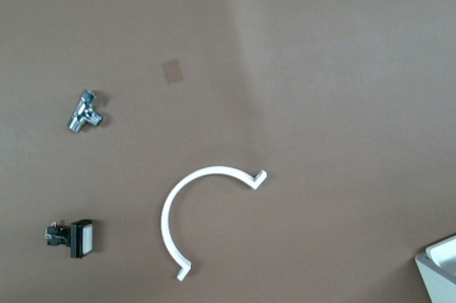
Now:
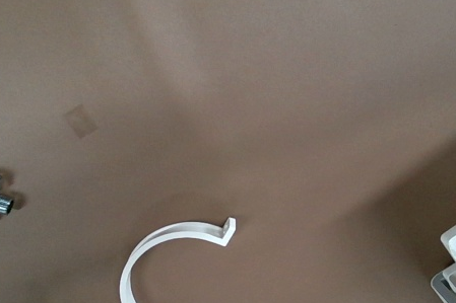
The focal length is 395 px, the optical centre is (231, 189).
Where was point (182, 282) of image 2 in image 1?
[211, 217]
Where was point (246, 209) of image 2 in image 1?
[276, 167]
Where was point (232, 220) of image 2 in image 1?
[263, 172]
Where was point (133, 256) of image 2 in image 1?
[180, 184]
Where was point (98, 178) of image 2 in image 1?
[171, 116]
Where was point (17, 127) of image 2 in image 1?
[125, 64]
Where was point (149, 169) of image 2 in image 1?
[211, 118]
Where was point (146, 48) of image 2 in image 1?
[234, 31]
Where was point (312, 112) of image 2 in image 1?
[338, 104]
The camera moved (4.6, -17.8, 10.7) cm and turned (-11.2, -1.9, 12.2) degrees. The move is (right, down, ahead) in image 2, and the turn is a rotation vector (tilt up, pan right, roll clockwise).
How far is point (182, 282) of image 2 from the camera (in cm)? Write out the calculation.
Match in image 1: (211, 217)
Lens distortion: small
Without the rotation = (211, 217) rotated by (11.2, 1.9, -12.2) degrees = (222, 142)
Disparity in y = 142 - 282 = -140 px
Pixels from centre = 142 - 189 = -47 px
Depth = (focal length * move down - pixels from centre * move ahead) / disparity = (395 * (-17.8) - (-47) * 10.7) / (-140) = (-7031 - (-502.9)) / (-140) = -6528.1 / (-140) = 46.6 cm
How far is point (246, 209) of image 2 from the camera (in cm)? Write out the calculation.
Match in image 1: (276, 167)
Lens distortion: small
Without the rotation = (276, 167) rotated by (11.2, 1.9, -12.2) degrees = (277, 77)
Disparity in y = 77 - 209 = -132 px
Pixels from centre = 77 - 189 = -112 px
Depth = (focal length * move down - pixels from centre * move ahead) / disparity = (395 * (-17.8) - (-112) * 10.7) / (-132) = (-7031 - (-1198.4)) / (-132) = -5832.6 / (-132) = 44.2 cm
